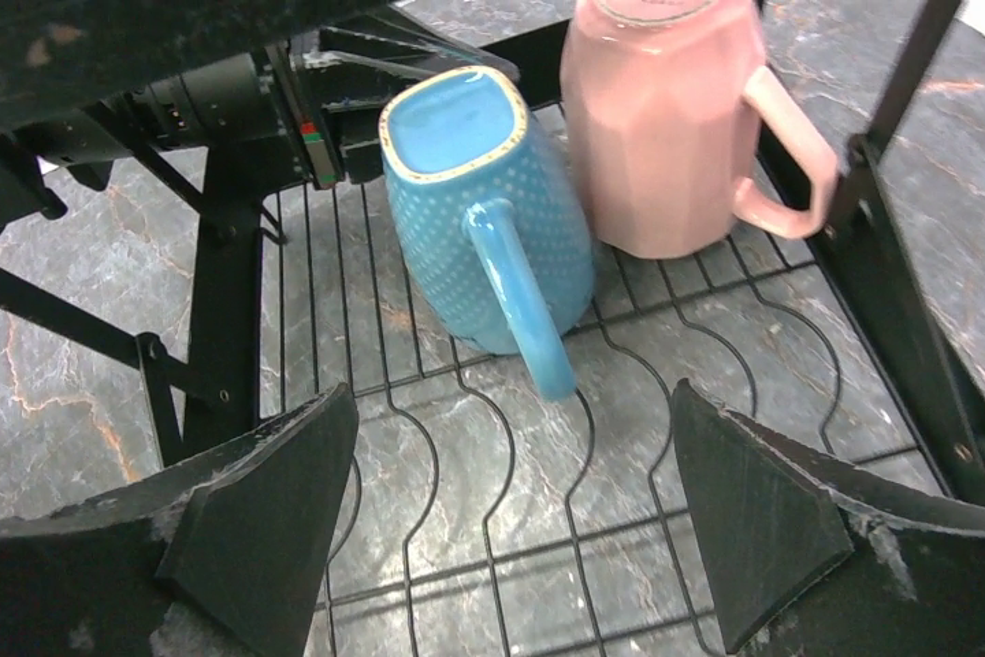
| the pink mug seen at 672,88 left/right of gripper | Right. |
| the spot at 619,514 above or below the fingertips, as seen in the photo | Below. |
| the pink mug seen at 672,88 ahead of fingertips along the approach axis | 12.5 centimetres. |
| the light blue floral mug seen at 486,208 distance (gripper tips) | 6.8 centimetres. |
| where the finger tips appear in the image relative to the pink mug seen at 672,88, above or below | Below. |
